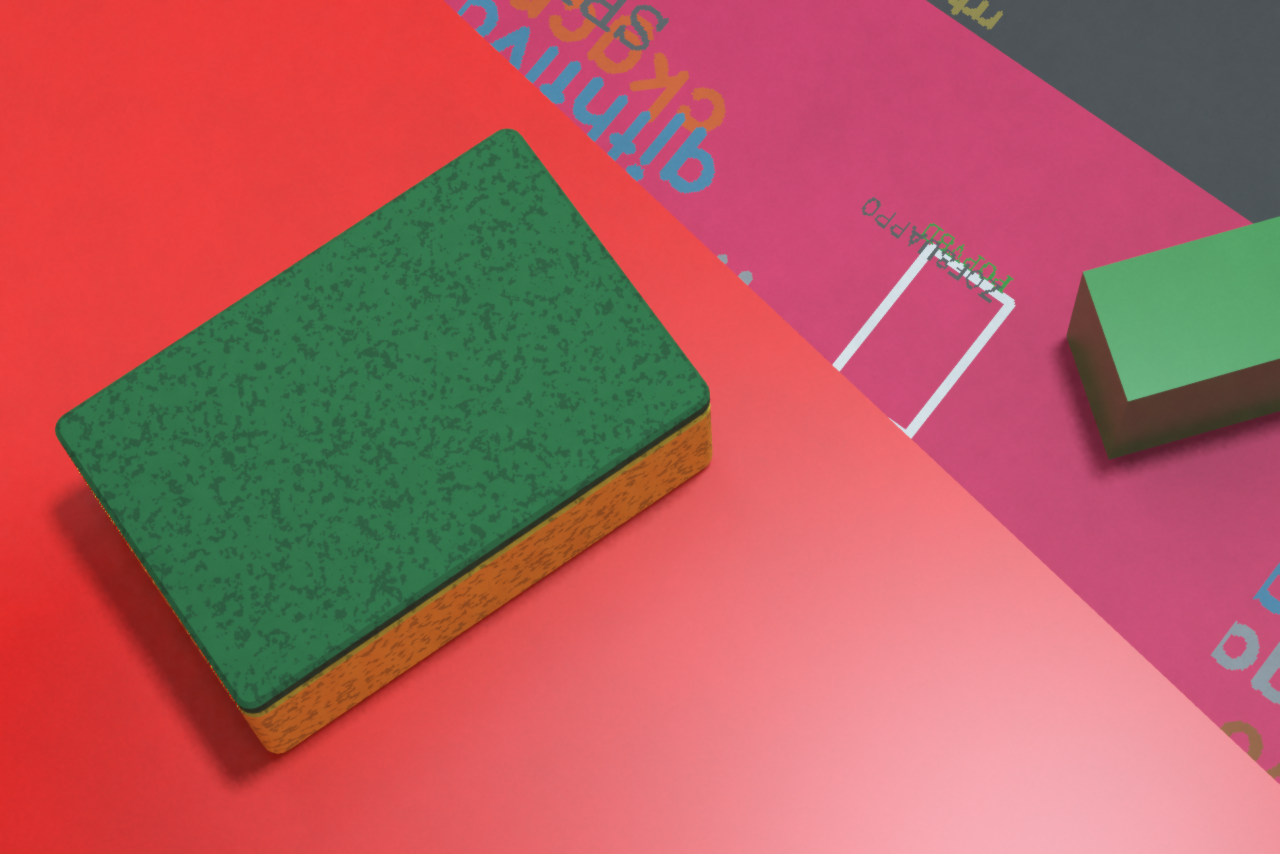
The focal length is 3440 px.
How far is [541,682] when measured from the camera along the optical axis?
66.1cm

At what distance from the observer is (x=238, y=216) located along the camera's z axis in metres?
0.692

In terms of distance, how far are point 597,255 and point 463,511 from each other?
55 millimetres

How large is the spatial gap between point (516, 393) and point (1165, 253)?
12.4 centimetres

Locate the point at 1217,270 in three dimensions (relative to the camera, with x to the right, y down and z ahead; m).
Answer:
(0.108, -0.029, 0.643)

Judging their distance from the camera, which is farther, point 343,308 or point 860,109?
point 860,109

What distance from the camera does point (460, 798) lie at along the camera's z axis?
2.146 feet

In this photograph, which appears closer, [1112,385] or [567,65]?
[1112,385]

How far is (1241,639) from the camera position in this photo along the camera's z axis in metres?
0.659

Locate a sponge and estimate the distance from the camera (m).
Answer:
(392, 438), 0.634 m

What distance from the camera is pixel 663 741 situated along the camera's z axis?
656mm

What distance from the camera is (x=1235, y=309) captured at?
641 millimetres

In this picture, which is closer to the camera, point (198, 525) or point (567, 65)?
point (198, 525)

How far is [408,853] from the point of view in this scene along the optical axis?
2.137 ft

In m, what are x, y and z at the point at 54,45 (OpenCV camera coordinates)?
(-0.120, -0.078, 0.705)

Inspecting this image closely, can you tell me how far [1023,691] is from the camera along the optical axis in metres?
0.657

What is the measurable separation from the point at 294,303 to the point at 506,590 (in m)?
0.068
